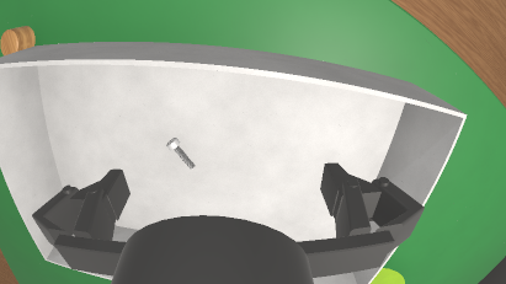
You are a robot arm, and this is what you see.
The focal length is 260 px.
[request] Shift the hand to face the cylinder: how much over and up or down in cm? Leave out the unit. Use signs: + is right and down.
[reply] (-15.1, -7.7)
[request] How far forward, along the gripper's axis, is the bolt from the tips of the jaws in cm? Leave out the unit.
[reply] 6.3
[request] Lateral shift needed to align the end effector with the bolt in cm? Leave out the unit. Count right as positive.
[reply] -3.4
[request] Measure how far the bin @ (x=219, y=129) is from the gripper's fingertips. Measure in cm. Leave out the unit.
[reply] 7.1
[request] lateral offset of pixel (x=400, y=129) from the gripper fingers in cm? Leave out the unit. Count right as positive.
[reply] +13.4
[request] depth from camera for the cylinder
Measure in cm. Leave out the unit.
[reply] 12.5
